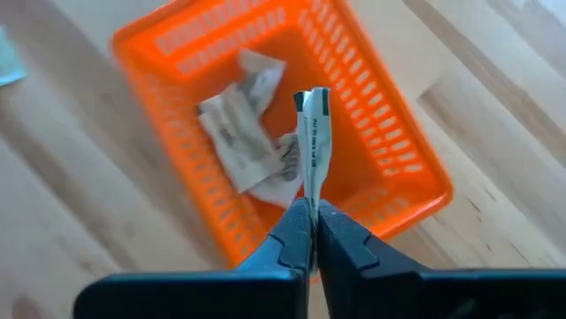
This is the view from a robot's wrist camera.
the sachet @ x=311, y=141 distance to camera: 93 mm
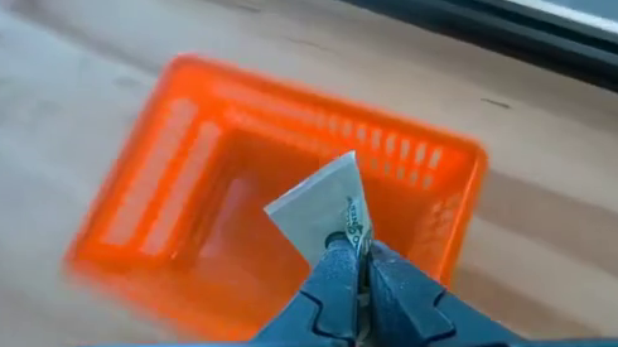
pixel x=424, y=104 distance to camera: 231 mm
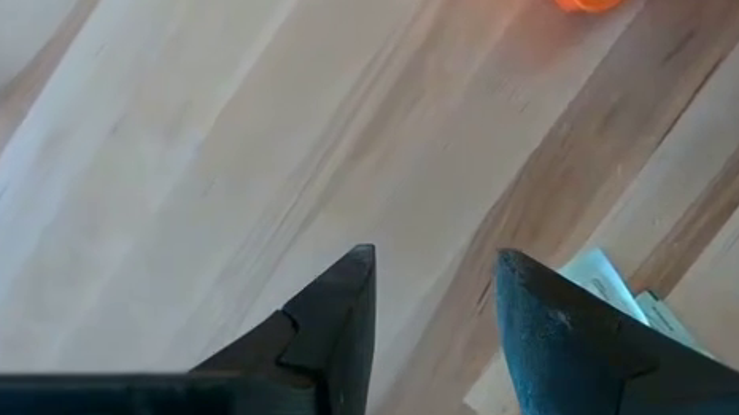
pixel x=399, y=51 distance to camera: 242 mm
